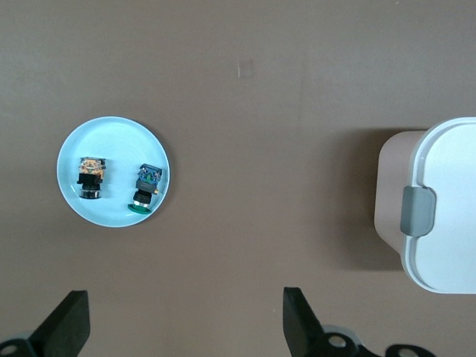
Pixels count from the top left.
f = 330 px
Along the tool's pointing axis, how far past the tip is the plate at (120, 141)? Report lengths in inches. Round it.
Along the tool axis, the plate at (120, 141) sits beyond the tool tip by 15 inches.
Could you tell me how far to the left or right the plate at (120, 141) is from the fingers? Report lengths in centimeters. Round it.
The lateral move that lines the hand up with the plate at (120, 141) is 14 centimeters to the left.
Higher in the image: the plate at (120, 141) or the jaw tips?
In the image, the plate at (120, 141) appears higher than the jaw tips.
